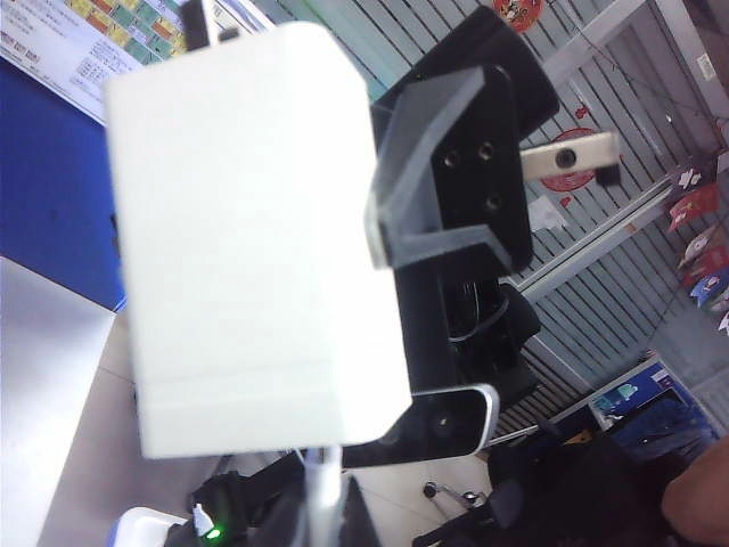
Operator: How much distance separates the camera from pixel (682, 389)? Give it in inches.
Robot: Close to 123.0in.
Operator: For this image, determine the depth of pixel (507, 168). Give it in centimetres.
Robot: That's 15.3cm.
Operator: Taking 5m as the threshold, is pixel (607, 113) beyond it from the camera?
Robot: nope
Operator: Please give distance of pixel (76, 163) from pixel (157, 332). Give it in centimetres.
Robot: Best guess: 62.7cm.
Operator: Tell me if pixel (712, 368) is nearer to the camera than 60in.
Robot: nope
